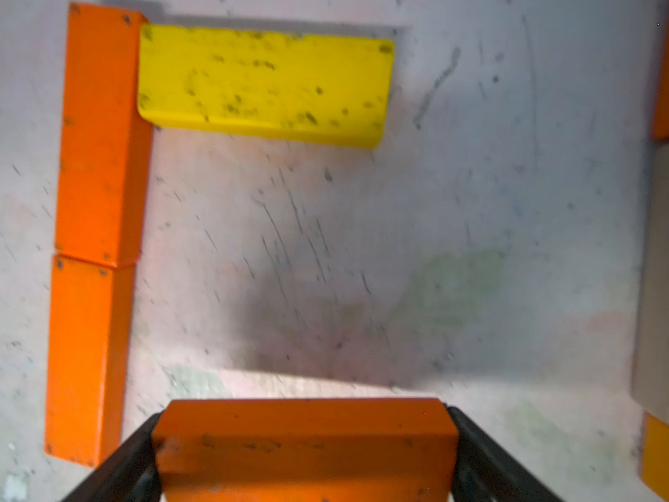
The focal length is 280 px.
fingertips to the yellow block at (262,83) along approach axis (centimetres) = 5.2
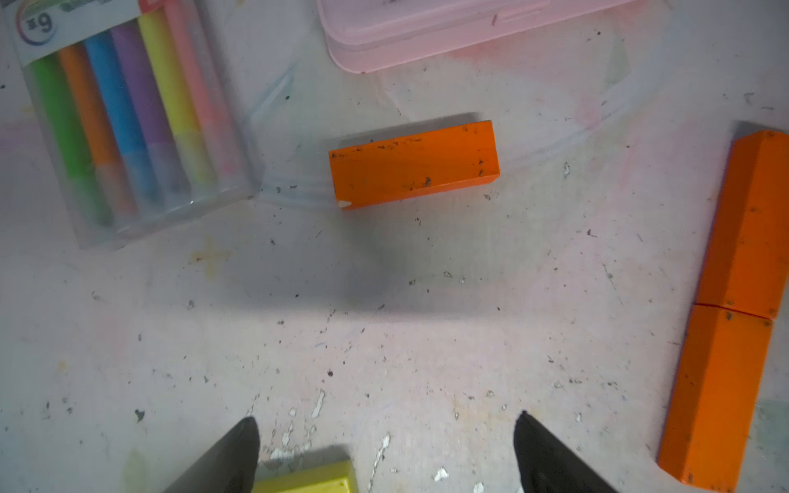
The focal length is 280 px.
fingertips to the loose orange block at (413,164) along approach axis (centimetres) = 9.3
